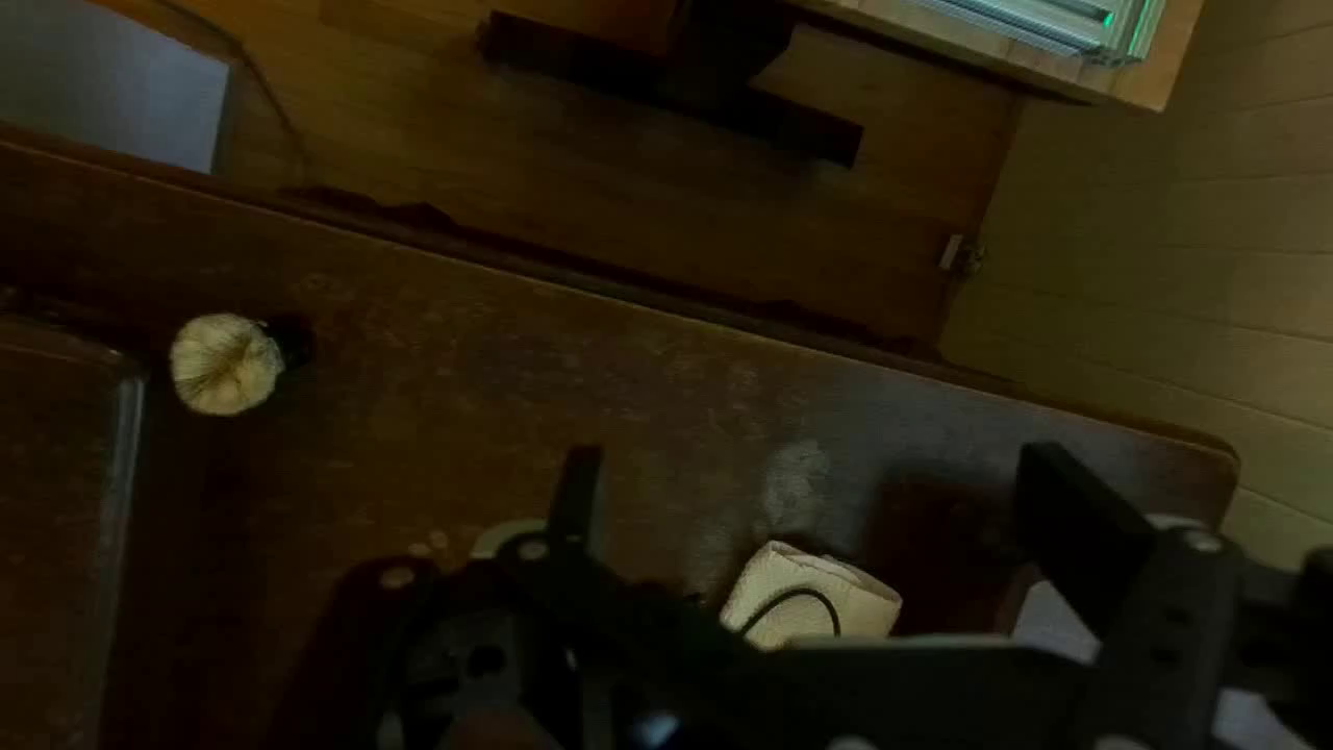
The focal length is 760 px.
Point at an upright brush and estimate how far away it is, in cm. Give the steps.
Location: (227, 365)
Edge pixels: (241, 317), (241, 410)
Span in pixels = 410 - 317 = 93 px
Physical span ~ 5.2 cm
Depth = focal length * physical span / span in pixels = 760 * 5.2 / 93 = 42.5 cm
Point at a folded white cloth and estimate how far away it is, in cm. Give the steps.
Location: (805, 616)
Edge pixels: (734, 583), (890, 632)
Span in pixels = sqrt((890 - 734)**2 + (632 - 583)**2) = 164 px
Physical span ~ 12.8 cm
Depth = focal length * physical span / span in pixels = 760 * 12.8 / 164 = 59.3 cm
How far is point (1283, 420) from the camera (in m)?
0.818
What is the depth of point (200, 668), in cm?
55.9
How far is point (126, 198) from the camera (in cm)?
48.1
